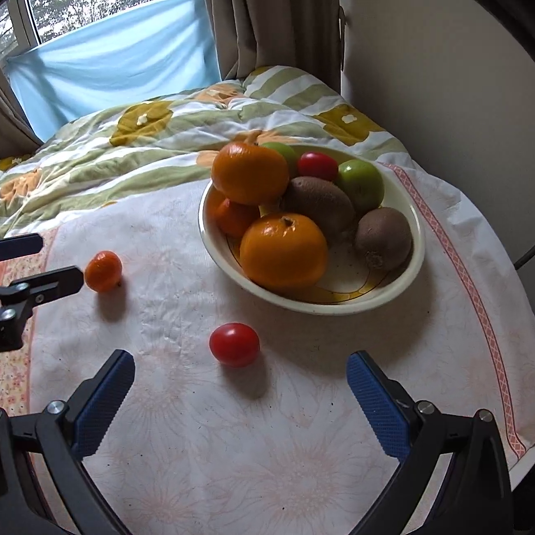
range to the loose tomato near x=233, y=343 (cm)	15.4
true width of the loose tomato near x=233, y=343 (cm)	3.3
